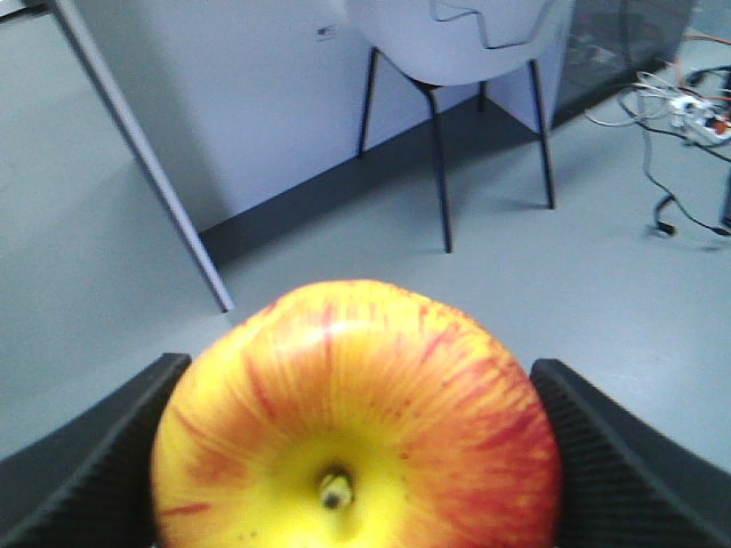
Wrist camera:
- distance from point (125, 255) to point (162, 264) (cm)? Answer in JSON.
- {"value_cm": 13.3}
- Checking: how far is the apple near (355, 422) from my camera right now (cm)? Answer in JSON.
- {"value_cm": 9.2}
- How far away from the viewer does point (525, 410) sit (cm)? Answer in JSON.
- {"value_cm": 9.4}
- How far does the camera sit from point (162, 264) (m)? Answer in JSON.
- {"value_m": 1.678}
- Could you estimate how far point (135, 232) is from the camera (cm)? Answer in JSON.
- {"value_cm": 176.9}
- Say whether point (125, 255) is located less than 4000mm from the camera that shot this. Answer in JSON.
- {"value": true}
